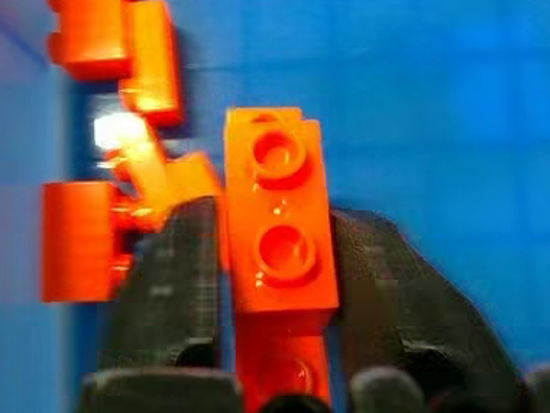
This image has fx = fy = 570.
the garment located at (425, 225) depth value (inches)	Can't see any garment
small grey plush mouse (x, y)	Not in the image
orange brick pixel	(280, 210)
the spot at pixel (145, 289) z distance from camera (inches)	3.1
